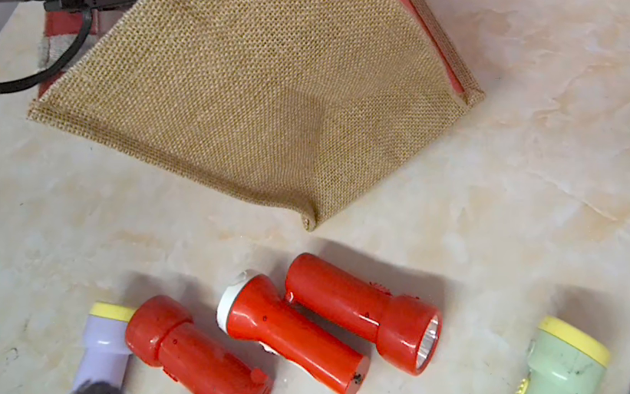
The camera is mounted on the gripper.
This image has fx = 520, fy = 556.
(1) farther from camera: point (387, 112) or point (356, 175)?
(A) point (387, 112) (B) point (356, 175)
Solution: (B) point (356, 175)
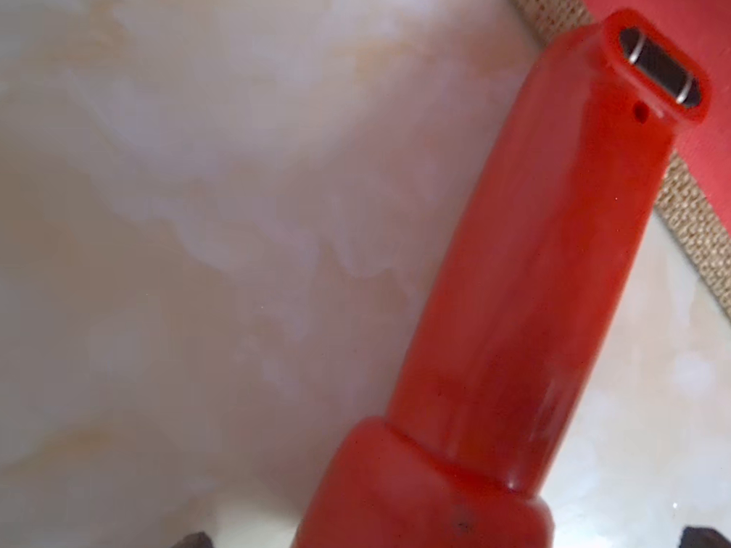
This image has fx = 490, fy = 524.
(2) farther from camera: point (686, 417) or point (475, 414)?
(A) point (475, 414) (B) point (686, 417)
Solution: (B) point (686, 417)
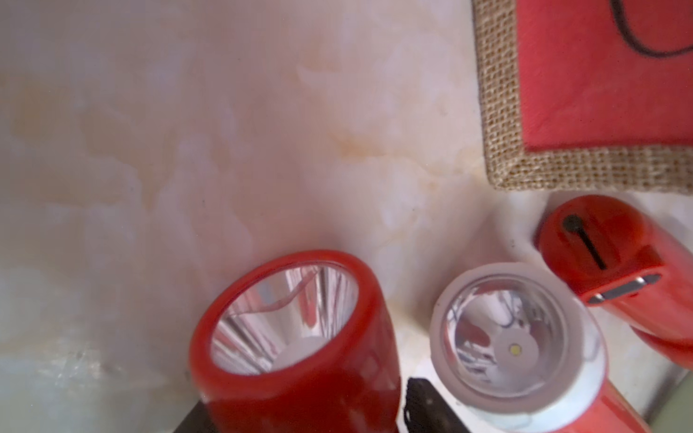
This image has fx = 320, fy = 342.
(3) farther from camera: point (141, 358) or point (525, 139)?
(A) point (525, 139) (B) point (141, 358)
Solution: (A) point (525, 139)
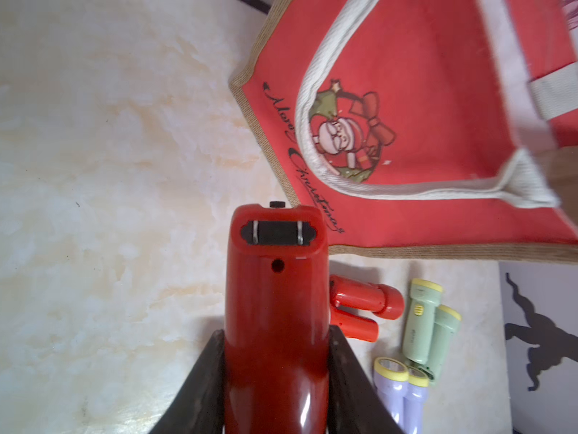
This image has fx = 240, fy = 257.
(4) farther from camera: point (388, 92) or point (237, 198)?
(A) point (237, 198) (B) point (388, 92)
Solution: (A) point (237, 198)
